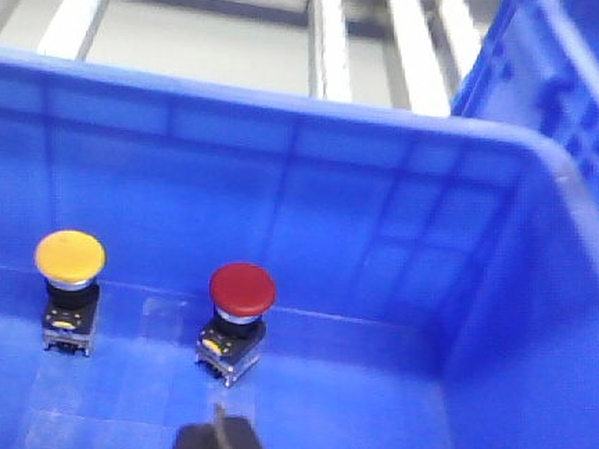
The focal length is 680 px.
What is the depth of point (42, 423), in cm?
40.2
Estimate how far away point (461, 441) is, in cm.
41.4
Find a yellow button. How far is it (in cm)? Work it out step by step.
Pixel: (70, 259)
Edges: (35, 260), (106, 260)
Span in the image = 106 − 35 = 71 px
Physical span ≈ 3.9 cm
Distance from the camera = focal length × physical span ÷ span in the image = 680 × 3.9 ÷ 71 = 37.4 cm
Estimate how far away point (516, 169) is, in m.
0.384
